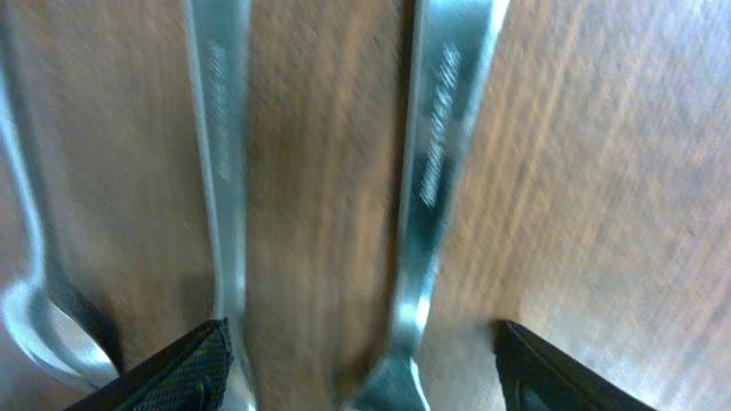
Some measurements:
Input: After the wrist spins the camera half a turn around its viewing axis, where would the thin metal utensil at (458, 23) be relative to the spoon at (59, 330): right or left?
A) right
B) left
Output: B
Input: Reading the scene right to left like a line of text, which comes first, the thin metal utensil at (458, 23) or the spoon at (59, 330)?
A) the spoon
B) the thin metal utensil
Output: B
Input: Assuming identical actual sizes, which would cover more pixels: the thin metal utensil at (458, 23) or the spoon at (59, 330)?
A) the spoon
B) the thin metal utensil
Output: B
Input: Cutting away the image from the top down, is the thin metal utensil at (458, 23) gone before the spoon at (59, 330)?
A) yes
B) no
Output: A
